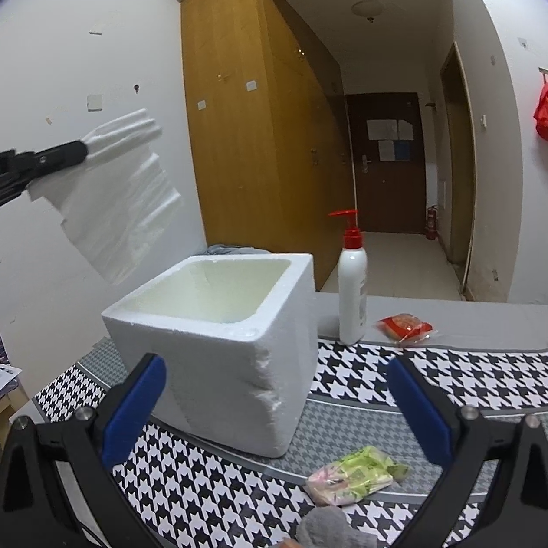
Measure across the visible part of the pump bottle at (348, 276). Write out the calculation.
True span ≈ 4.3 cm
Edge pixels: (337, 277), (367, 275)
Span in pixels = sqrt((367 - 337)^2 + (277 - 275)^2) = 30 px
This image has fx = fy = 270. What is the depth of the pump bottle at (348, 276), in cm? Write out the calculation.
Depth = focal length * true span / span in pixels = 270 * 4.3 / 30 = 38.7 cm
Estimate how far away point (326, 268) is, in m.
2.370
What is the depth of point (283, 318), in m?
0.209
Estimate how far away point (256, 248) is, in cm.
163.2
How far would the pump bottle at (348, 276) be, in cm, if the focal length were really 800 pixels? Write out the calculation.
Depth = focal length * true span / span in pixels = 800 * 4.3 / 30 = 114.7 cm
